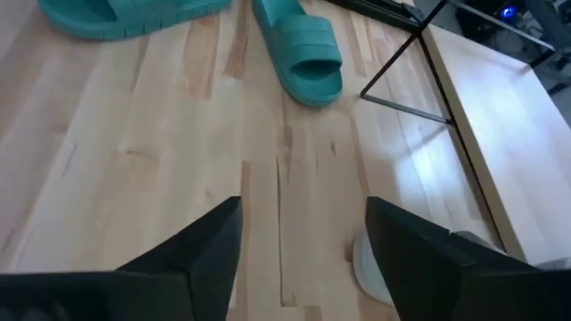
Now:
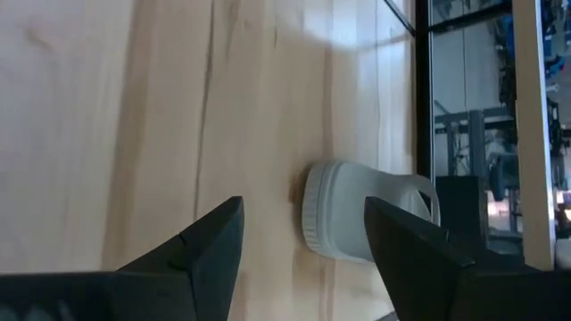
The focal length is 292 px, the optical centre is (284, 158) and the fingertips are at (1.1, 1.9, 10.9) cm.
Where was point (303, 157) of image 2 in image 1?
[352, 231]
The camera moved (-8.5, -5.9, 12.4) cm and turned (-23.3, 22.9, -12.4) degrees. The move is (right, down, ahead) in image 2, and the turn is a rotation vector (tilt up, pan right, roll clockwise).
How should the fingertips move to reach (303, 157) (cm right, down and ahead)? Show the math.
In image 1: (352, 231)
Lens distortion: small
Corrected for the turn = (352, 231) rotated by (23.3, -22.9, 12.4) degrees = (229, 109)
Disparity in x = 229 - 303 = -74 px
Pixels from centre = 229 - 284 = -55 px
Depth = (focal length * move right - pixels from centre * move ahead) / disparity = (292 * (-8.5) - (-55) * 12.4) / (-74) = (-2482 - (-682)) / (-74) = -1800 / (-74) = 24.3 cm
Right of the camera = (x - centre x) * depth / focal length = (303 - 284) * 24.3 / 292 = 1.6 cm
Down from the camera = (y - centre y) * depth / focal length = (157 - 158) * 24.3 / 292 = -0.1 cm
From the fingertips = (right, down, depth) - fingertips = (1.6, -0.1, 24.3) - (1.1, 1.9, 10.9) = (0.5, -2.0, 13.4) cm
Is that point where the fingertips would close? no
